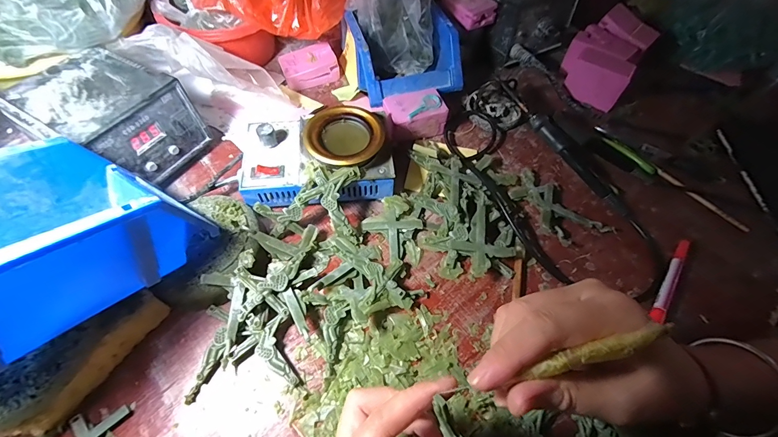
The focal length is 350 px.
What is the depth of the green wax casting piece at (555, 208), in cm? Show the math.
Edges: (524, 168), (610, 232)
Actual span ≈ 11.4 cm
Span in pixels = √((610 − 524)² + (232 − 168)²) = 107 px
Distance from the camera = focal length × actual span ÷ span in pixels = 350 × 11.4 ÷ 107 = 37.3 cm
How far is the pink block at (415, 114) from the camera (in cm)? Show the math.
Edges: (382, 108), (448, 108)
Actual span ≈ 7.9 cm
Span in pixels = 448 − 382 = 66 px
Distance from the camera = focal length × actual span ÷ span in pixels = 350 × 7.9 ÷ 66 = 41.9 cm
